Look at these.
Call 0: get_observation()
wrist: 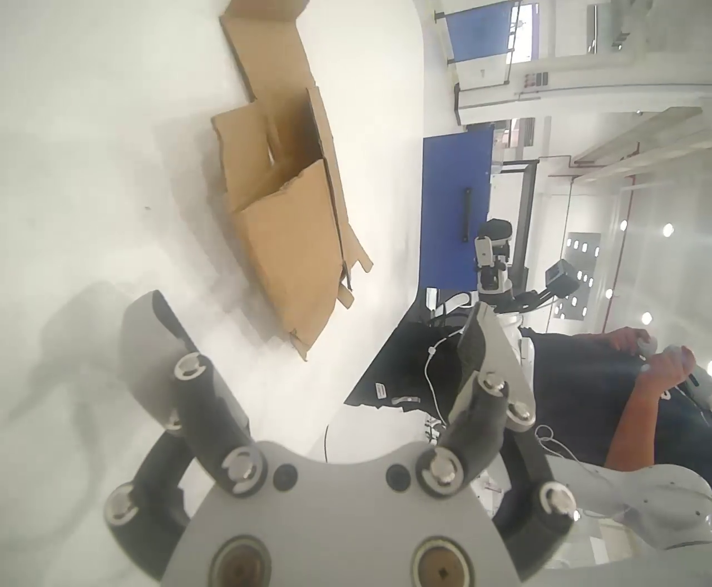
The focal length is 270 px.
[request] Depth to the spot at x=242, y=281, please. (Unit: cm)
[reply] 16.2 centimeters
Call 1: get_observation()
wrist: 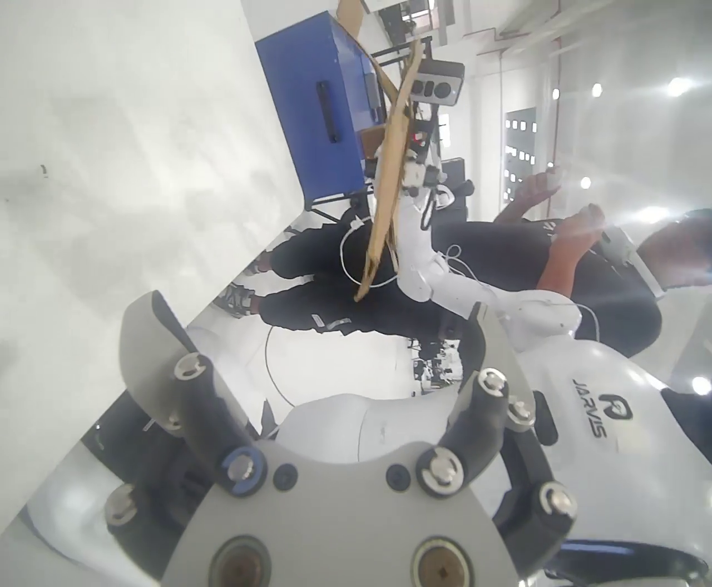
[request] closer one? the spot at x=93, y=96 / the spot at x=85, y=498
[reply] The spot at x=93, y=96
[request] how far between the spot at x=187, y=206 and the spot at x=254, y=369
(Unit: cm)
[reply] 126.0 centimeters
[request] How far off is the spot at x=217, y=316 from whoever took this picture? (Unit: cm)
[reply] 127.9 centimeters
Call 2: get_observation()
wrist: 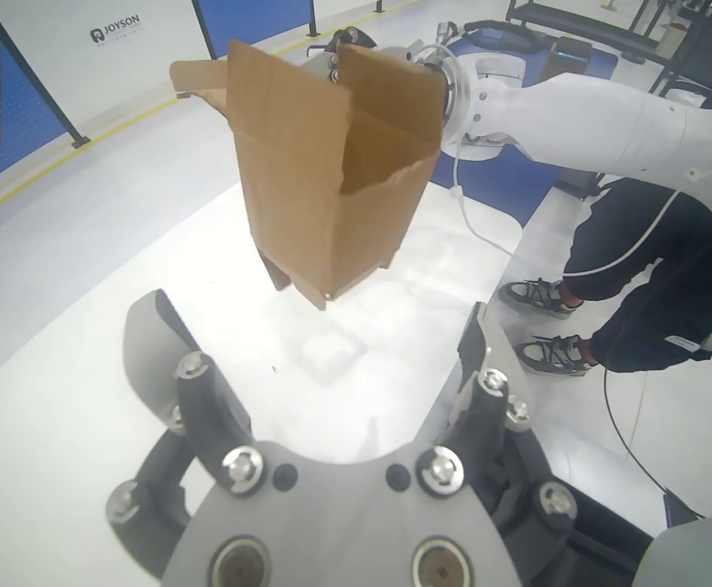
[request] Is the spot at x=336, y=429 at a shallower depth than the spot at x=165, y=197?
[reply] Yes
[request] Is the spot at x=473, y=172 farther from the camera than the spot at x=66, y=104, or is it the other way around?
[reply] The spot at x=66, y=104
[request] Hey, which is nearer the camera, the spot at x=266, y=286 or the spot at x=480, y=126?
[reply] The spot at x=480, y=126
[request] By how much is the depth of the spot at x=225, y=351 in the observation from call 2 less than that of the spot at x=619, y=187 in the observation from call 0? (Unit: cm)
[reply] 497.1 centimeters
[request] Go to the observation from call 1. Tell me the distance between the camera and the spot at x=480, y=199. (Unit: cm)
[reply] 633.1 centimeters
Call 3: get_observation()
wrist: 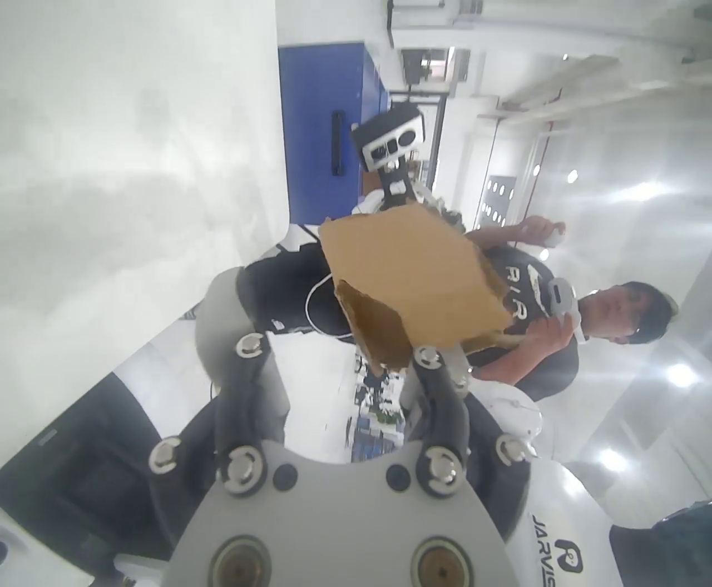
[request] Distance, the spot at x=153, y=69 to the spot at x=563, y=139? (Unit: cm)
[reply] 787.8 centimeters
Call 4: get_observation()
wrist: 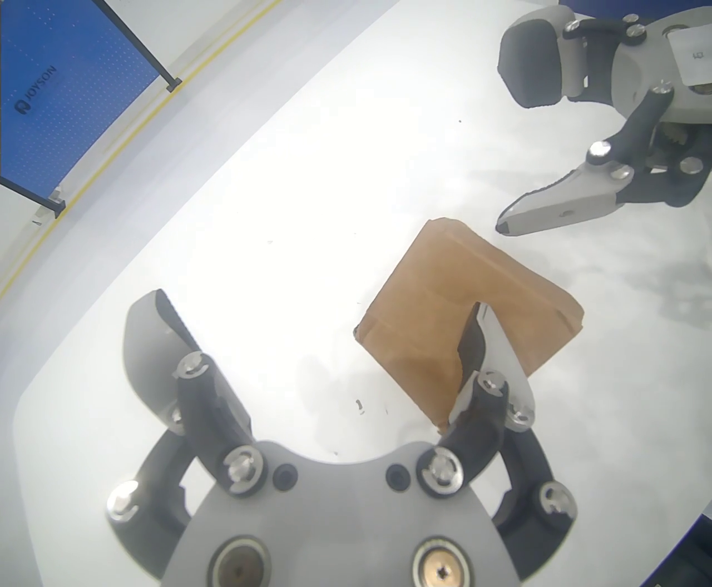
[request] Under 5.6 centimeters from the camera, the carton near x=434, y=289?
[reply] No
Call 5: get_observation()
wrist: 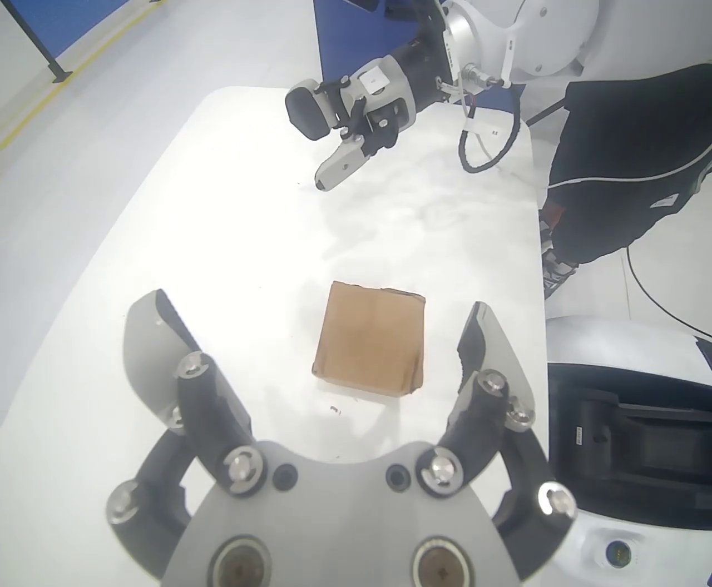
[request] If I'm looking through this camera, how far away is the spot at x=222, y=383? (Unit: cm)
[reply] 8.2 centimeters
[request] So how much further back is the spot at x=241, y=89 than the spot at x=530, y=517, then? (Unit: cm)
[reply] 43.9 centimeters
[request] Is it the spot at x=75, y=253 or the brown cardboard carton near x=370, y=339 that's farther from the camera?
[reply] The spot at x=75, y=253
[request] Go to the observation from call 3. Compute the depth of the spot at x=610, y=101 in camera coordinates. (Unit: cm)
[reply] 423.9 centimeters
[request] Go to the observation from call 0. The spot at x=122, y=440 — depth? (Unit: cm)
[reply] 10.6 centimeters
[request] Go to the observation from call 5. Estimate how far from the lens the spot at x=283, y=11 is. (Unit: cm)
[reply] 211.4 centimeters
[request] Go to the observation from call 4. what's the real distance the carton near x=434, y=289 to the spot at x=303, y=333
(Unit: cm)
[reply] 16.0 centimeters
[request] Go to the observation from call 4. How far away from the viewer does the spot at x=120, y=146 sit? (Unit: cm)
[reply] 216.2 centimeters
